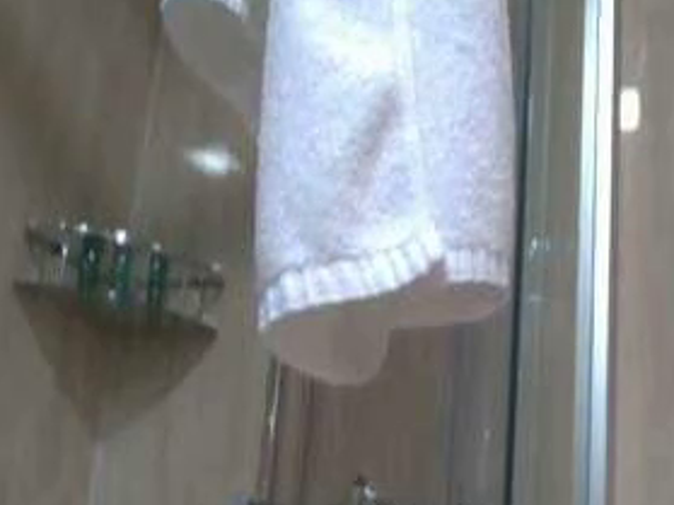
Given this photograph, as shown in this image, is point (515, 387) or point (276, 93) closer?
point (276, 93)

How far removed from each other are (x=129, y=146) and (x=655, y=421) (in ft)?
3.231

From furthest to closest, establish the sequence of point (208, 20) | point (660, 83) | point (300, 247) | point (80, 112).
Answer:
point (80, 112) → point (660, 83) → point (208, 20) → point (300, 247)

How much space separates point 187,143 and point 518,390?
3.053 feet

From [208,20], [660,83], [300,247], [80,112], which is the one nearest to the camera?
[300,247]

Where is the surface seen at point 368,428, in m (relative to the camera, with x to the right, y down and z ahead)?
(0.052, 0.195, 1.171)

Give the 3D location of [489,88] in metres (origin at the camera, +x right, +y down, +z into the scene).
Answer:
(0.088, -0.069, 0.443)

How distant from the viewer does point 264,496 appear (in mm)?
1221

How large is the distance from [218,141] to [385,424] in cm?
52.2

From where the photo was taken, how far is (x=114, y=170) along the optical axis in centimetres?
146.2

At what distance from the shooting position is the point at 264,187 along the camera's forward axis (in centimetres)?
42.6

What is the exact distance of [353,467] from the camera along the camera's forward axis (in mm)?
1168

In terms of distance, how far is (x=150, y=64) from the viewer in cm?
155.5

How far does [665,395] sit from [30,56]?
1.027 metres

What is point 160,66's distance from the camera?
5.121 feet

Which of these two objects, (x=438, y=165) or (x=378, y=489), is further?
(x=378, y=489)

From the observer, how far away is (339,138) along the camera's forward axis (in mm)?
423

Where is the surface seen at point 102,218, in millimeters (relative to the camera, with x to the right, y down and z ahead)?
(-386, -41, 1433)

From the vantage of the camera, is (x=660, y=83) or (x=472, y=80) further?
(x=660, y=83)

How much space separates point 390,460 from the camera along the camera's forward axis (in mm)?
1140

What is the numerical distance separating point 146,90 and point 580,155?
839mm

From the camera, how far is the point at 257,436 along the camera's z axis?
126.1 centimetres

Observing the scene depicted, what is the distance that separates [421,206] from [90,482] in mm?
1107
